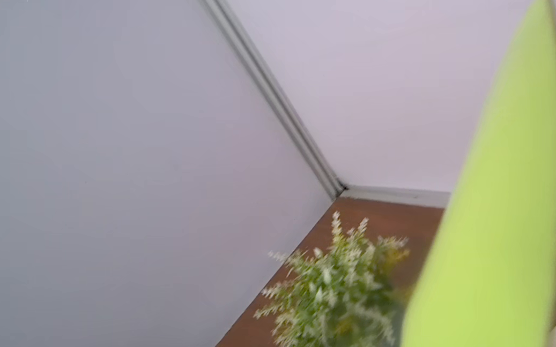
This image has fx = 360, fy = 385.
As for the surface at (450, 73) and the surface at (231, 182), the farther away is the surface at (231, 182).
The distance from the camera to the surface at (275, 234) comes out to 79.1 cm.
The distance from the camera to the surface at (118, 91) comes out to 64.8 cm.
